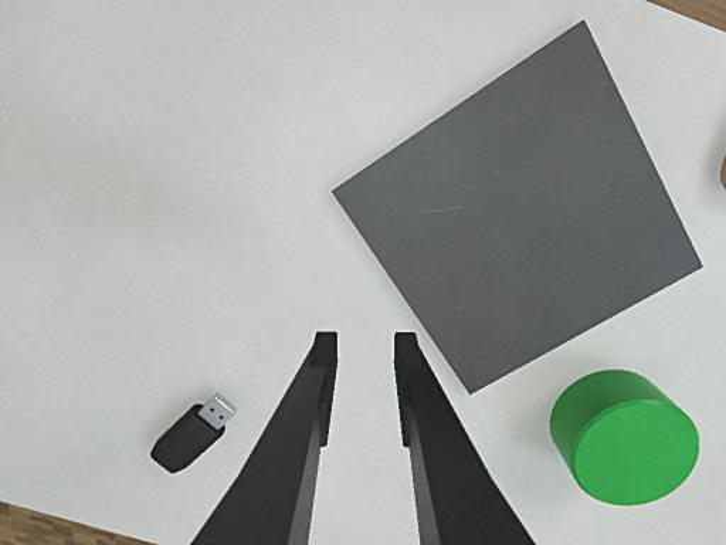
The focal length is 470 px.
What's the camera depth reading for the cylinder at (623, 437) in centimetres? Round it. Answer: Looks like 18 centimetres.
If you stretched a string from the cylinder at (623, 437) straight to the USB stick at (193, 433), how long would it be in centimetres? Round it. Answer: Approximately 18 centimetres.
Pixel (26, 3) or the USB stick at (193, 433), farther from camera? Answer: The more distant is the USB stick at (193, 433).
need distance the tile at (522, 213) to pixel (102, 88)
Use centimetres. Round it. Answer: Around 17 centimetres, point to point.
Determine whether pixel (528, 129) is positioned at a distance of less than 40 centimetres from the camera. Answer: Yep
Can you tell how far the tile at (522, 213) is from the camera in centimetres? Round it. Answer: The depth is 18 centimetres.
What's the depth to pixel (183, 139) in centimetres? Round it. Answer: Roughly 18 centimetres from the viewpoint.
